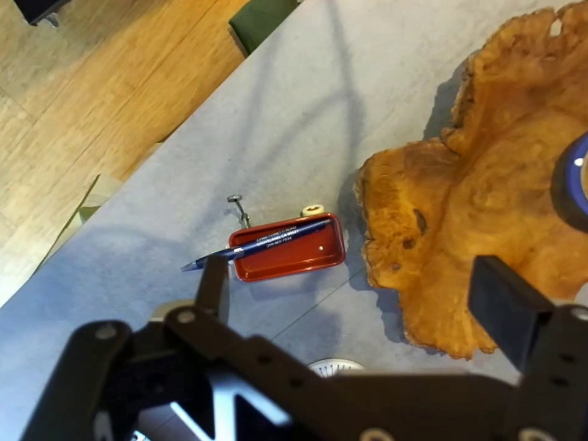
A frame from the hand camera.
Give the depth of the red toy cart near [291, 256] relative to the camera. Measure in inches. I'd say 16.7 inches.
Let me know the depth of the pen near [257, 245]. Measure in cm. The depth is 39.9 centimetres.
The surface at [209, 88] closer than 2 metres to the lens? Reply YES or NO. YES
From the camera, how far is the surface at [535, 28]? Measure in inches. Roughly 13.5 inches from the viewpoint.
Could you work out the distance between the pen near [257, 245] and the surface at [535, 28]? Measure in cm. Roughly 27.1 centimetres in a straight line.
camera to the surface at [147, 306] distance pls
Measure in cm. Approximately 47.2 centimetres.
